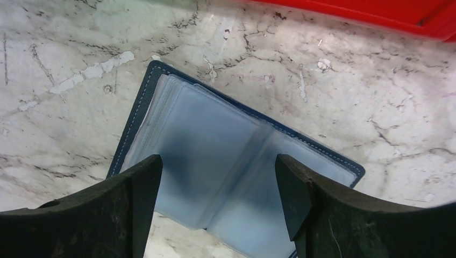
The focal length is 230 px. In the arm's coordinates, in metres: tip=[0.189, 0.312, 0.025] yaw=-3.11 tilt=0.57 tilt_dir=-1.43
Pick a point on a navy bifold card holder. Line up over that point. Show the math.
Navy bifold card holder: at (217, 142)
Going straight down, the gripper lands at: (220, 154)
Offset right in the image: about -0.002 m
Offset up in the image: about 0.009 m
Image right, in the arm's axes = (cos(yaw), sin(yaw)) = (cos(-3.11), sin(-3.11)) = (-1.000, -0.032)
Image up, in the arm's axes = (-sin(yaw), cos(yaw)) = (0.032, -1.000)
Move = offset right * image right + offset up * image up = -0.002 * (-1.000, -0.032) + 0.009 * (0.032, -1.000) = (0.002, -0.009) m
Goal = tip + move = (0.189, 0.312) + (0.002, -0.009) = (0.191, 0.303) m
Distance to move = sqrt(0.002^2 + (-0.009)^2) = 0.009 m
Lined up already (within 0.02 m)? 0.009 < 0.02, so yes
